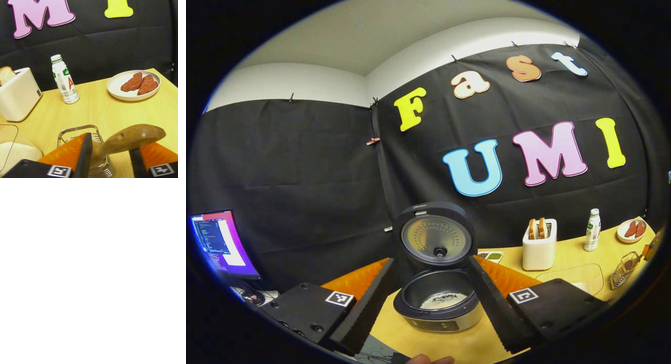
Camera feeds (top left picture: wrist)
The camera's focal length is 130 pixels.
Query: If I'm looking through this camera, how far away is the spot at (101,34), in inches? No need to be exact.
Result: 25 in
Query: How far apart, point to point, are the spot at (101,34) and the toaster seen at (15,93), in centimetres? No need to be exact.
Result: 52 cm
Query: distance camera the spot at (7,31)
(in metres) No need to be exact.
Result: 0.57 m
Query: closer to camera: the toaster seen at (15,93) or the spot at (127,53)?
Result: the toaster seen at (15,93)
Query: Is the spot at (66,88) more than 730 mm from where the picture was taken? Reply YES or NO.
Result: NO
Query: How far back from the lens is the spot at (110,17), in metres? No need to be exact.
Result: 0.58 m
